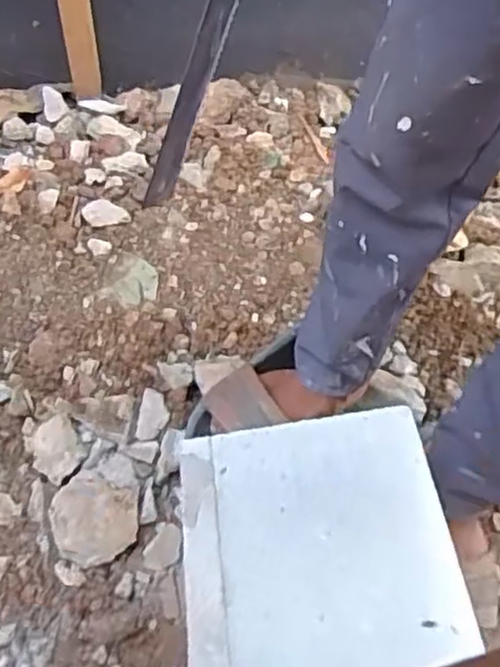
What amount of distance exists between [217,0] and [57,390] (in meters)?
0.55

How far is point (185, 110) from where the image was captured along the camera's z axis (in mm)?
673

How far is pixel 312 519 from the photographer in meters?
0.56

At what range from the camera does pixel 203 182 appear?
107.5 cm

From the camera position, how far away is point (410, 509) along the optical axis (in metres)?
0.55

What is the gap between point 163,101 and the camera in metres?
1.18

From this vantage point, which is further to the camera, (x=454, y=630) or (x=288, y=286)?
(x=288, y=286)

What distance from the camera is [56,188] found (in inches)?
40.90

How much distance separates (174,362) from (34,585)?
1.008 feet

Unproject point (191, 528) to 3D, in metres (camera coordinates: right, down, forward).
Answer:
(-0.047, 0.148, 0.569)

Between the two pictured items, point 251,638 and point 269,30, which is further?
point 269,30

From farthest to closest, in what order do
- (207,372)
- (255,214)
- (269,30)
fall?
(269,30) > (255,214) > (207,372)

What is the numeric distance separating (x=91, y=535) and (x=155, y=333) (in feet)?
0.88

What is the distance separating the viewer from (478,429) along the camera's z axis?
2.325ft

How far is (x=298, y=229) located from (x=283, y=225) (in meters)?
0.03

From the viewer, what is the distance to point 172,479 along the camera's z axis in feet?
2.95

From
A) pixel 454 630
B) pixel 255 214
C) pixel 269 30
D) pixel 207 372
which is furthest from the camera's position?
pixel 269 30

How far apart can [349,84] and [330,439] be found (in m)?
0.90

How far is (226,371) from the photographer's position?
3.035 feet

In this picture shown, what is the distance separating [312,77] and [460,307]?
0.56m

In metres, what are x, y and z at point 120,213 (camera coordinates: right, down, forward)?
(-0.199, -0.187, 1.018)

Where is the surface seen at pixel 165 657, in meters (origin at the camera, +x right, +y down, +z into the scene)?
(-0.092, 0.334, 0.792)

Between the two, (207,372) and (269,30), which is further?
(269,30)
